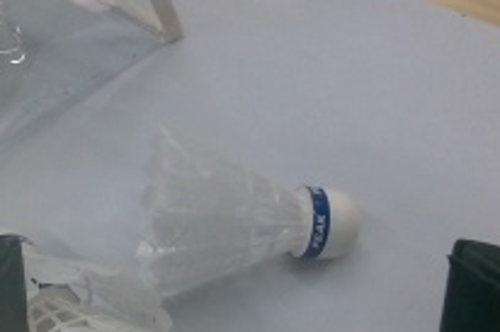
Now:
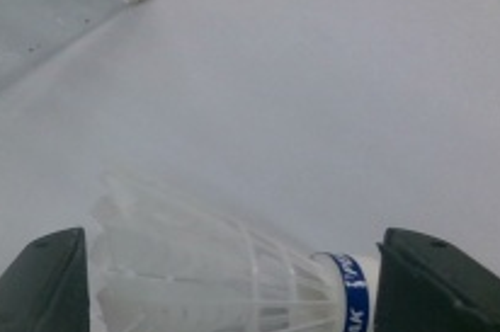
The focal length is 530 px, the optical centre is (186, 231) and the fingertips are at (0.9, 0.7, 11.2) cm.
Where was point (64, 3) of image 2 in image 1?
[116, 44]
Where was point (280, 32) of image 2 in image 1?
[278, 58]
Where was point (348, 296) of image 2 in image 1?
[315, 210]
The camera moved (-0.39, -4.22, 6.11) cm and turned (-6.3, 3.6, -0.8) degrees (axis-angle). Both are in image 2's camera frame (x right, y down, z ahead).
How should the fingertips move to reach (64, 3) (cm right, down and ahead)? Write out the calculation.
Match in image 1: (116, 44)
Lens distortion: small
Without the rotation = (116, 44) rotated by (6.3, -3.6, 0.8) degrees = (81, -28)
Shift in y = -28 - 3 = -31 px
Pixels from centre = -28 - 231 = -259 px
Depth = (focal length × move down - pixels from centre × move ahead) / shift = (530 × (-4.22) - (-259) × 6.11) / (-31) = (-2236.6 - (-1582.49)) / (-31) = -654.11 / (-31) = 21.1 cm
Right of the camera = (x - centre x) × depth / focal length = (64 - 186) × 21.1 / 530 = -4.9 cm
Down from the camera = (y - centre y) × depth / focal length = (3 - 231) × 21.1 / 530 = -9.1 cm
From the fingertips = (right, down, depth) - fingertips = (-4.9, -9.1, 21.1) - (0.9, 0.7, 11.2) = (-5.8, -9.8, 9.9) cm
If I closed now, would that point be between the fingertips? no
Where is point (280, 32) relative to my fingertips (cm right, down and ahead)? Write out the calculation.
Match in image 1: (278, 58)
Lens distortion: small
Without the rotation = (278, 58) rotated by (6.3, -3.6, 0.8) degrees = (250, -6)
Shift in y = -6 - 32 = -38 px
Pixels from centre = -6 - 231 = -237 px
Depth = (focal length × move down - pixels from centre × move ahead) / shift = (530 × (-4.22) - (-237) × 6.11) / (-38) = (-2236.6 - (-1448.07)) / (-38) = -788.53 / (-38) = 20.8 cm
Right of the camera = (x - centre x) × depth / focal length = (280 - 186) × 20.8 / 530 = 3.7 cm
Down from the camera = (y - centre y) × depth / focal length = (32 - 231) × 20.8 / 530 = -7.8 cm
From the fingertips = (right, down, depth) - fingertips = (3.7, -7.8, 20.8) - (0.9, 0.7, 11.2) = (2.8, -8.5, 9.6) cm
If I closed now, would that point be between the fingertips? no
